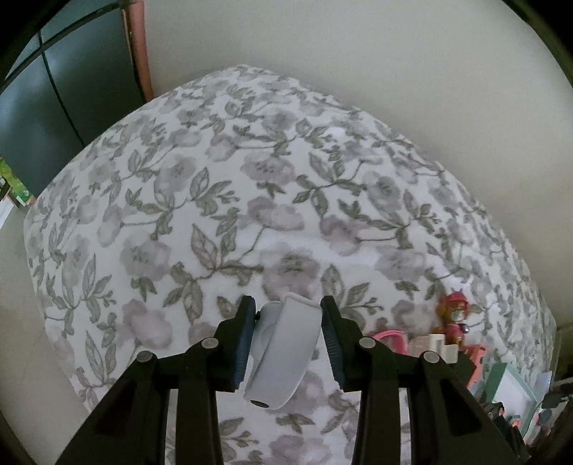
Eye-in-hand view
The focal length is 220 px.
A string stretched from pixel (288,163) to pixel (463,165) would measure 15.0 inches.
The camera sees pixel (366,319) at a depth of 8.4 inches.
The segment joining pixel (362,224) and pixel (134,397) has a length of 10.7 inches.
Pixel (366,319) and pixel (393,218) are 5.7 inches apart.
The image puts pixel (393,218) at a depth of 10.8 inches.
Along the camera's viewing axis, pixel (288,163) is 11.6 inches out.
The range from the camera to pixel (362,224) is 10.4 inches.
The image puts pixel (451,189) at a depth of 12.6 inches.
